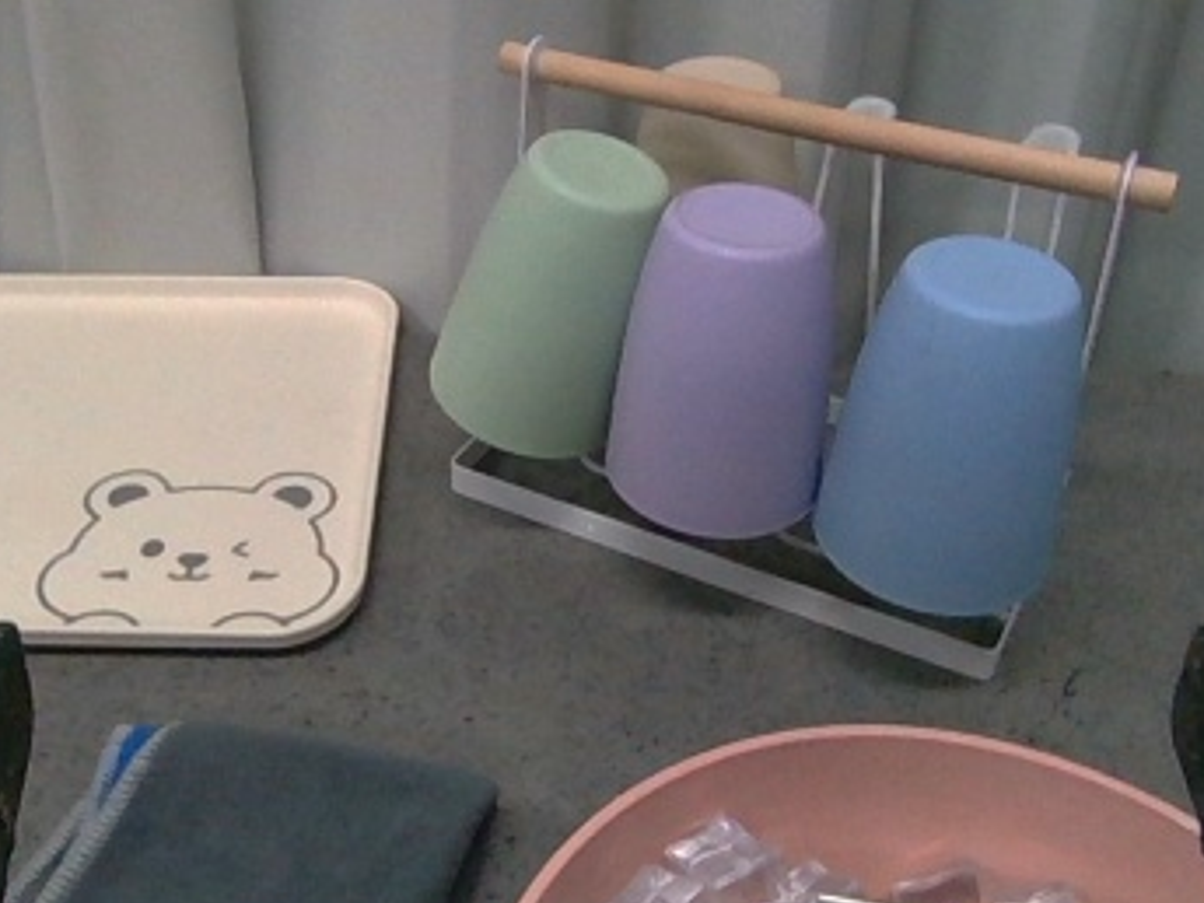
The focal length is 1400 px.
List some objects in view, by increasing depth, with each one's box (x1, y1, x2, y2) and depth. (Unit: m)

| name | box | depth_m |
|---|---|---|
| clear plastic ice cube | [665, 816, 780, 889] | 0.333 |
| blue plastic cup | [816, 234, 1085, 616] | 0.423 |
| purple plastic cup | [606, 182, 833, 539] | 0.454 |
| green plastic cup | [430, 130, 668, 458] | 0.508 |
| cup drying rack | [452, 38, 1180, 679] | 0.526 |

